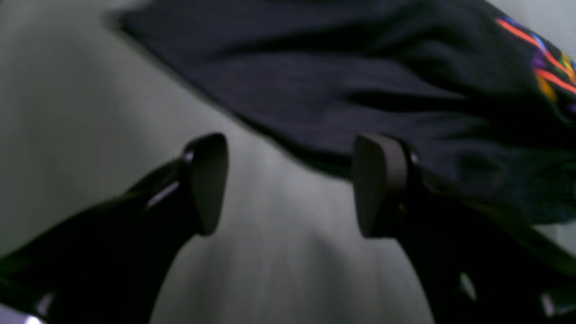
distance camera the spot at pixel <111, 55>
[inches] Leave out the unit.
Answer: 8.1
How do the spot at pixel <67, 169> and the spot at pixel <170, 306> compare, which is closer to the camera?
Answer: spot at pixel <170, 306>
Camera-to-spot at pixel <533, 77> range (inches)? Leave out the unit.
Answer: 8.2
I'd like the distance from the camera to the spot at pixel <38, 154>. [inches] Leave out the unit.
Answer: 6.8
Distance of the spot at pixel <145, 172> from the lens (inches)? Leave out the unit.
Answer: 6.9
Tell me how far it is between the spot at pixel <37, 131> and the spot at pixel <38, 154>. [inches] Leave out the unit.
Answer: 0.8
Say the depth of the spot at pixel <37, 131>. [inches] Leave out the unit.
Answer: 7.0
